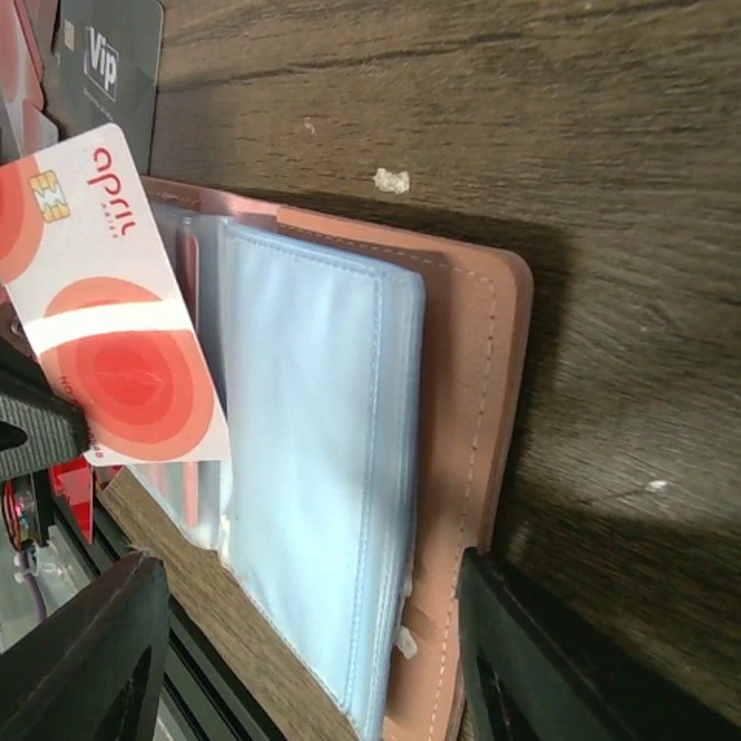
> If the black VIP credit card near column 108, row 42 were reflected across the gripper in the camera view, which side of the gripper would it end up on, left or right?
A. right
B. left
A
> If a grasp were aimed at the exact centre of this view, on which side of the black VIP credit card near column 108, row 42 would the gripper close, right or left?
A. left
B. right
B
